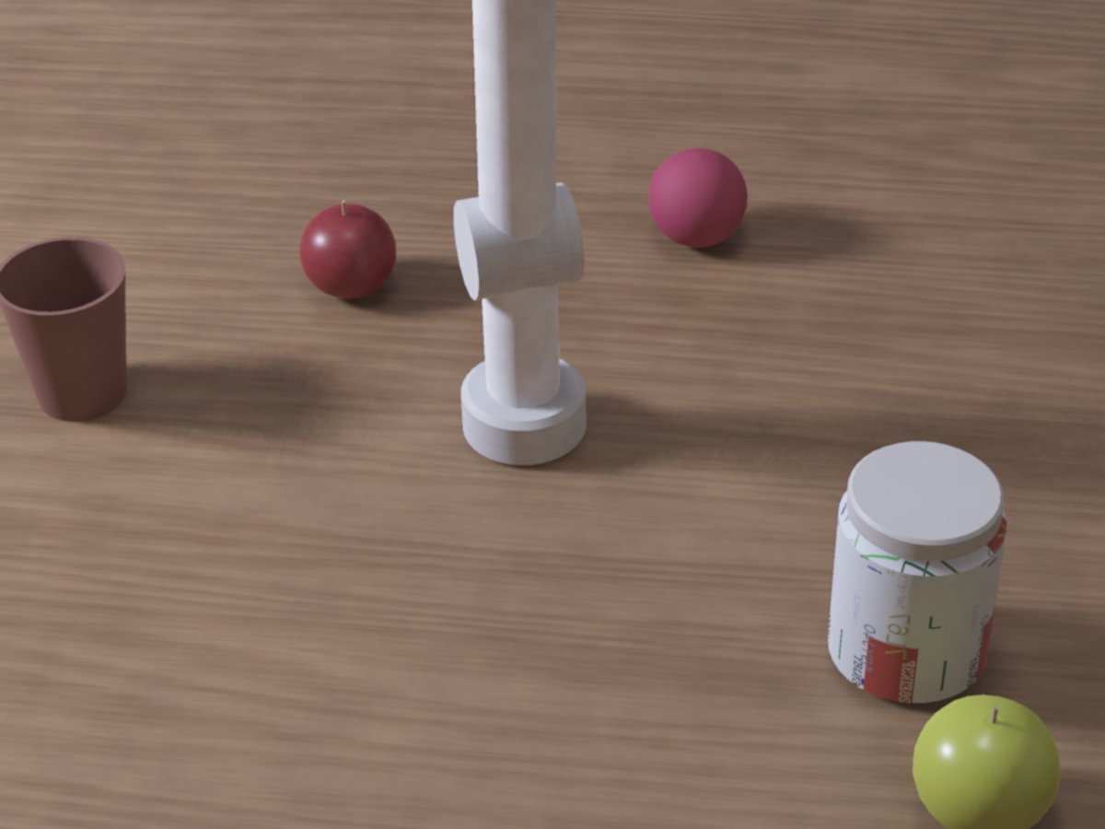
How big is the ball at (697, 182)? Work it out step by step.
True span ≈ 6.6 cm
Endpoints: (697, 147), (697, 247)
Span in pixels = 247 − 147 = 100 px
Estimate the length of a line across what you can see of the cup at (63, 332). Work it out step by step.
True span ≈ 11.3 cm
Endpoints: (62, 238), (64, 420)
Span in pixels = √((64 − 62)² + (420 − 238)²) = 182 px
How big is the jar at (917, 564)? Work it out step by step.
True span ≈ 13.8 cm
Endpoints: (904, 701), (930, 442)
Span in pixels = √((930 − 904)² + (701 − 442)²) = 260 px
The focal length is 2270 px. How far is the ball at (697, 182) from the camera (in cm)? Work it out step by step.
Distance = focal length × true span / span in pixels = 2270 × 6.6 / 100 = 149.8 cm
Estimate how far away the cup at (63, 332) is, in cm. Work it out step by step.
Distance = focal length × true span / span in pixels = 2270 × 11.3 / 182 = 140.9 cm
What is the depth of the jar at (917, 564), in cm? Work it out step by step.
Distance = focal length × true span / span in pixels = 2270 × 13.8 / 260 = 120.5 cm
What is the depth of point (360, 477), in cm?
136.3
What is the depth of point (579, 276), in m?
1.300
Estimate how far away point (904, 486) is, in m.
1.169
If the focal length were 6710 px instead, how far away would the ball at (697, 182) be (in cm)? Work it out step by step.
Distance = focal length × true span / span in pixels = 6710 × 6.6 / 100 = 442.9 cm
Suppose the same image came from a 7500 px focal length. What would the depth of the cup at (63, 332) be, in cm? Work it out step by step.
Distance = focal length × true span / span in pixels = 7500 × 11.3 / 182 = 465.7 cm
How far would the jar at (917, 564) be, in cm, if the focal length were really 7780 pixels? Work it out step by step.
Distance = focal length × true span / span in pixels = 7780 × 13.8 / 260 = 412.9 cm
